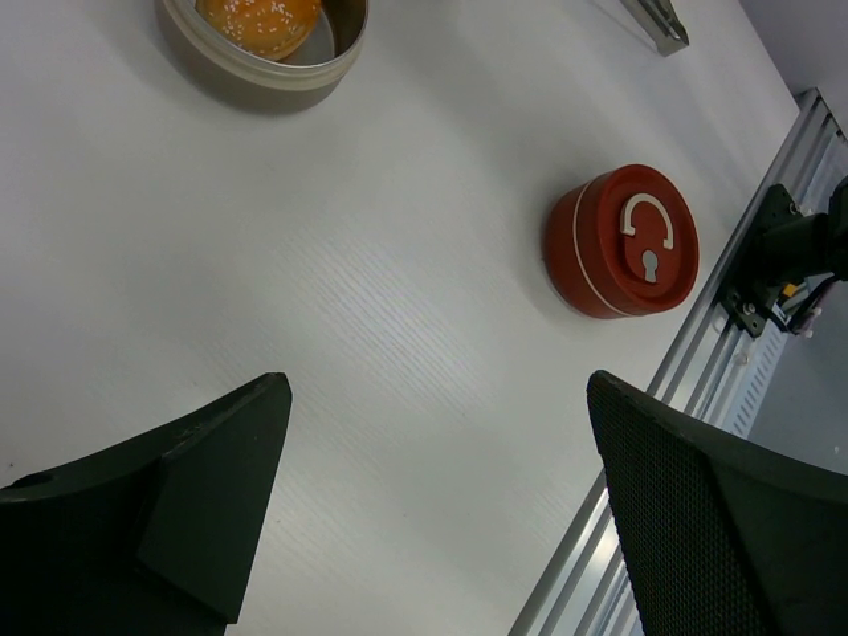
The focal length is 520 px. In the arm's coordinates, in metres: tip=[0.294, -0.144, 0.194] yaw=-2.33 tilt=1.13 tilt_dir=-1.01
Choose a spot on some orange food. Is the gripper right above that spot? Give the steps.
Orange food: at (260, 19)
Going straight down, the gripper lands at: (296, 404)
Error right in the picture ≈ -0.043 m
Error up in the picture ≈ 0.205 m
Picture right, in the arm's axes = (cos(yaw), sin(yaw)) = (cos(-2.33), sin(-2.33)) = (-0.688, -0.725)
Picture up, in the arm's axes = (-sin(yaw), cos(yaw)) = (0.725, -0.688)
Move = error right × picture right + error up × picture up = -0.043 × (-0.688, -0.725) + 0.205 × (0.725, -0.688) = (0.178, -0.110) m
Target = tip + move = (0.294, -0.144) + (0.178, -0.110) = (0.472, -0.254) m
Distance to move = √(0.178² + (-0.110)²) = 0.209 m
Lined up (within 0.02 m)? 0.209 ≥ 0.02, so no
